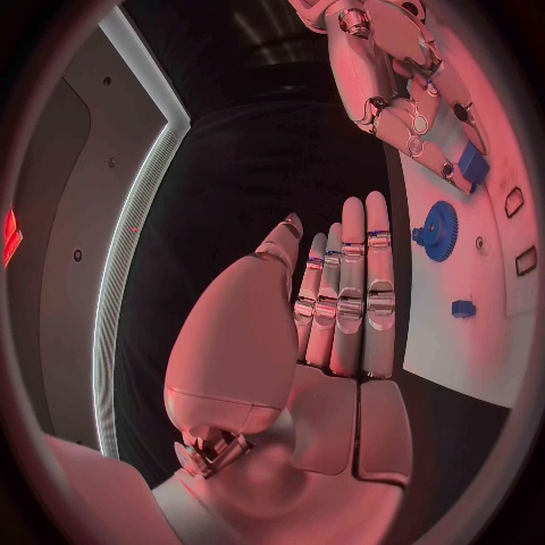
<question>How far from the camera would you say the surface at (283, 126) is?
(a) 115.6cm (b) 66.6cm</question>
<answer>b</answer>
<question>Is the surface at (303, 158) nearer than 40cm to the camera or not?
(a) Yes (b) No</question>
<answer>b</answer>
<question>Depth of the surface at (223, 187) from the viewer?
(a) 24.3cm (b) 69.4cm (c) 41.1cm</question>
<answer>b</answer>
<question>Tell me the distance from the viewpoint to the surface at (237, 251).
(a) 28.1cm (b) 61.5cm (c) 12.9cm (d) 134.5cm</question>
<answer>b</answer>
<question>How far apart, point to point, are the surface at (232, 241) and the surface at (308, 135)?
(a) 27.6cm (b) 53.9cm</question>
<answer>b</answer>
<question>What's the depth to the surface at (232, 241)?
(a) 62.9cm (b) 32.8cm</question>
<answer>a</answer>
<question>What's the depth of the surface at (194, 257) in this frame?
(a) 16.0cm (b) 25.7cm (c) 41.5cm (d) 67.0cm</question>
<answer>d</answer>
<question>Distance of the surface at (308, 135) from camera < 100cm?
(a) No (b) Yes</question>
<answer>b</answer>
